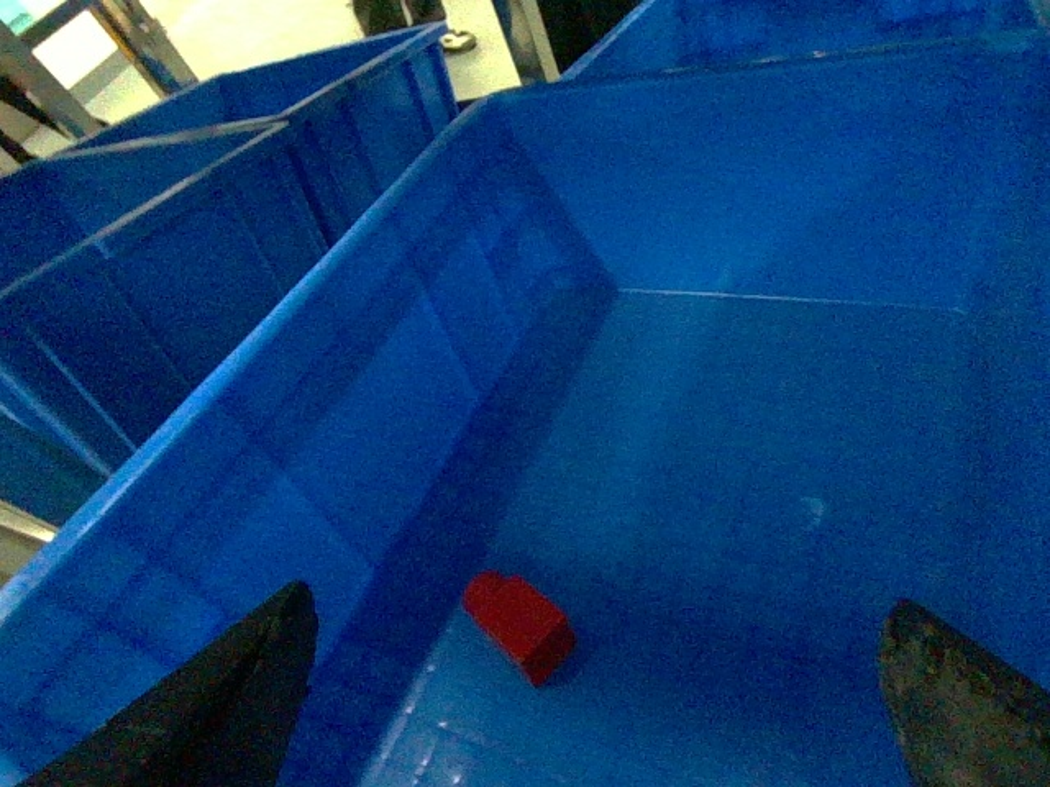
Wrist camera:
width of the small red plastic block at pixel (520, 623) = 3.3 centimetres
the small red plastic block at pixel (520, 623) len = 6.4 centimetres
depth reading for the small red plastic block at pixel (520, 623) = 33.1 centimetres
